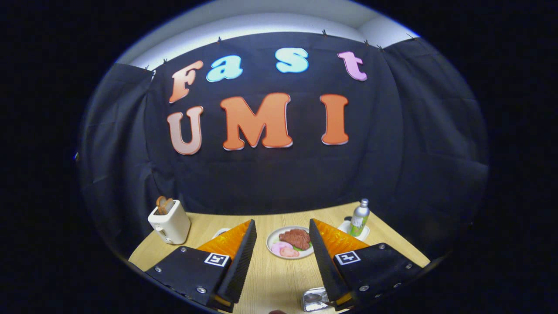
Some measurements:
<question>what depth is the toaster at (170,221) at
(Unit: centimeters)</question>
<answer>roughly 37.0 centimeters</answer>
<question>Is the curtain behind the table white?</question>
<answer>No, the curtain is dark.</answer>
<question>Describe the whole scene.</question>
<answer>A gripper with two orange fingers reaches over a light wooden table that holds a white toaster with bread in it, a plate of food and a bottle. Behind the table hangs a dark curtain with large colourful letters spelling "Fast UMI".</answer>
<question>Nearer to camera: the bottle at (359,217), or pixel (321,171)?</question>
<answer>the bottle at (359,217)</answer>
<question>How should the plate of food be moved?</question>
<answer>Keep it level and move it slowly so the food doesn't slide off.</answer>
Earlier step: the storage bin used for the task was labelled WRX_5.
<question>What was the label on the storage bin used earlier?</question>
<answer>WRX_5</answer>
